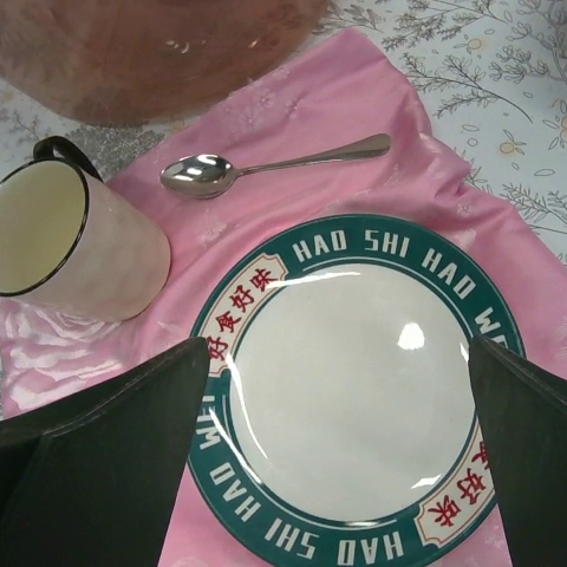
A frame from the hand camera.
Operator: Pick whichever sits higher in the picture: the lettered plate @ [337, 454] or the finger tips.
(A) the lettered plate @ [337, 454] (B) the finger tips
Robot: B
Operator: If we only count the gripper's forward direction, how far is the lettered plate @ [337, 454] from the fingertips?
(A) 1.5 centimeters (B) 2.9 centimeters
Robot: A
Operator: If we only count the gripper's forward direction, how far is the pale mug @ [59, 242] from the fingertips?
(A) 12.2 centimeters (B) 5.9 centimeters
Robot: A
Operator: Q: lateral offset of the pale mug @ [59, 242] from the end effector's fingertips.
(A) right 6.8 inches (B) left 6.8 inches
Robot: B
